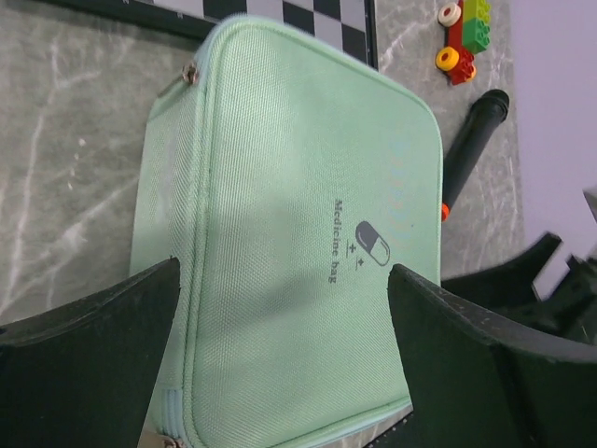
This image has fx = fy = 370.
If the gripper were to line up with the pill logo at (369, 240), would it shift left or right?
right

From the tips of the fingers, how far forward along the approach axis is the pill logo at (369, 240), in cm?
7 centimeters

